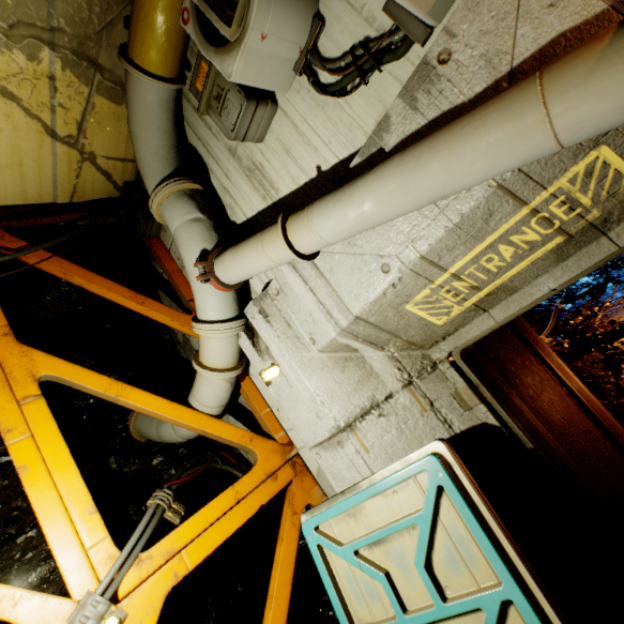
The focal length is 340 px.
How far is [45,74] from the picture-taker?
3.54m

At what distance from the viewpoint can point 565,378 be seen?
3.96 m

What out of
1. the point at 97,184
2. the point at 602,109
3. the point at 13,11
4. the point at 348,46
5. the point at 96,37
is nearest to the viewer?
the point at 602,109

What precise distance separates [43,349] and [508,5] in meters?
6.02

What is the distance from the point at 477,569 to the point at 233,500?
2.48 meters

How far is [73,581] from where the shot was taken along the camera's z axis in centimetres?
281

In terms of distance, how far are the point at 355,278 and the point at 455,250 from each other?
2.53 feet

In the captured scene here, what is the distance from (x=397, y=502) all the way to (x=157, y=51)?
4546 mm

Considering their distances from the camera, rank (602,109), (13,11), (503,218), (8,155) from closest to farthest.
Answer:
(602,109), (503,218), (13,11), (8,155)

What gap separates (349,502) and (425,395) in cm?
113

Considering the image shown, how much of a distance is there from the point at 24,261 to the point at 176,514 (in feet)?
11.8

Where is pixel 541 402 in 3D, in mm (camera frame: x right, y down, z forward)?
(2280, 909, 3470)

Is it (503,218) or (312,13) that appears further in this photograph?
(312,13)

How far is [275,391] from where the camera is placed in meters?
3.73

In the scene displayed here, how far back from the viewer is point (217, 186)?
4.06 metres

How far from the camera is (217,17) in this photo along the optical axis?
2.45 metres

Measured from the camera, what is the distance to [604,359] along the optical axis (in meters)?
6.68

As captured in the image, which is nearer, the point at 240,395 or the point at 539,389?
the point at 539,389

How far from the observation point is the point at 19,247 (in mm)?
4144

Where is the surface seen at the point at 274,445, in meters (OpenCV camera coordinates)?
(-0.49, 1.72, 4.38)

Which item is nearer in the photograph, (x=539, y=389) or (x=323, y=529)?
(x=323, y=529)

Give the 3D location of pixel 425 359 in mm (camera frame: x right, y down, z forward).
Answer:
(1029, 430, 3141)

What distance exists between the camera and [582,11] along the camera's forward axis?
158cm
